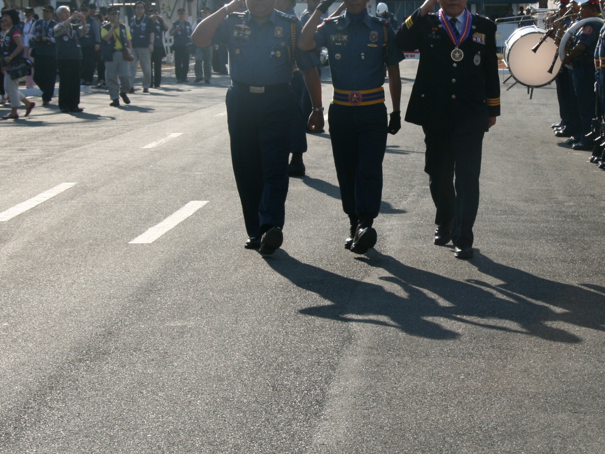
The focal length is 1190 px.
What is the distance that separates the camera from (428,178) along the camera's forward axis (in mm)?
11892

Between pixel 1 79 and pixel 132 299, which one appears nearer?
pixel 132 299

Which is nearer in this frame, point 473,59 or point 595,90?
point 473,59

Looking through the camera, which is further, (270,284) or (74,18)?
(74,18)

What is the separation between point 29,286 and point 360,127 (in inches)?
105

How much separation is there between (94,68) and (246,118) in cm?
2452

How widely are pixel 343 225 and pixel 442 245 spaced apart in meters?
1.16

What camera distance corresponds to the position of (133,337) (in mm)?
6451

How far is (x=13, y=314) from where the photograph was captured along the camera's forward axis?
703 centimetres

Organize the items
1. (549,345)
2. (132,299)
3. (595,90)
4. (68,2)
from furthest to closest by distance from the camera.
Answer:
(68,2), (595,90), (132,299), (549,345)

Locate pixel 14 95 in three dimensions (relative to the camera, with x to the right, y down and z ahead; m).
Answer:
(-5.04, -2.33, 21.37)

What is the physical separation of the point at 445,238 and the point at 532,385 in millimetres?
3673

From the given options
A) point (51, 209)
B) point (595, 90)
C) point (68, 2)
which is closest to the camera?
point (51, 209)

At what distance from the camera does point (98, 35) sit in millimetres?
25663

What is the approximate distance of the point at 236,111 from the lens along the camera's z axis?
897 centimetres

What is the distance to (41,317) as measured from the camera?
695 centimetres

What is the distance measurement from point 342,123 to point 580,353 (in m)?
3.41

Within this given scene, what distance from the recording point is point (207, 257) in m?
8.61

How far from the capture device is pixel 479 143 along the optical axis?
29.6 ft

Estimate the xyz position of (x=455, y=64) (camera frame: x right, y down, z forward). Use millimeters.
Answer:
(1153, -1225, 8882)

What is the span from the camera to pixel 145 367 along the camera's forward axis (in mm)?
5880

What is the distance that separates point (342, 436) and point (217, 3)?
1464 inches

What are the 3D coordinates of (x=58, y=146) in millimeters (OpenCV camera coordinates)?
(-3259, -1088, 16275)
